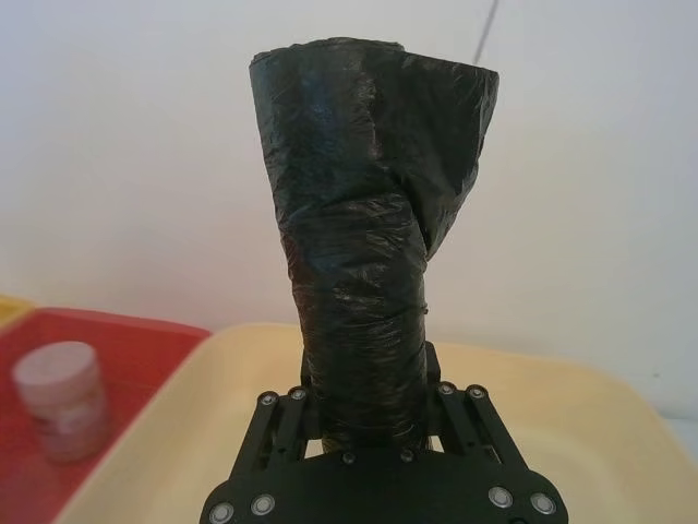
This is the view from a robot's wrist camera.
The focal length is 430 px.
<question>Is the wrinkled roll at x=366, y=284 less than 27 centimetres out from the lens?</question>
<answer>yes</answer>
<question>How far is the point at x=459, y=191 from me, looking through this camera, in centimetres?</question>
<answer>11.8 centimetres, roughly.</answer>
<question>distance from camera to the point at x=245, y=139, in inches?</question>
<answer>Estimated at 16.0 inches.</answer>
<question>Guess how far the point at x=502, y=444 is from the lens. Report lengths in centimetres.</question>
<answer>It's about 12.4 centimetres away.</answer>
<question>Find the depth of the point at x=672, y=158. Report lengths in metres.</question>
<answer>Close to 0.324 metres.</answer>
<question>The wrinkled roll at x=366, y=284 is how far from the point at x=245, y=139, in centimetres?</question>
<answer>Around 33.4 centimetres, point to point.</answer>
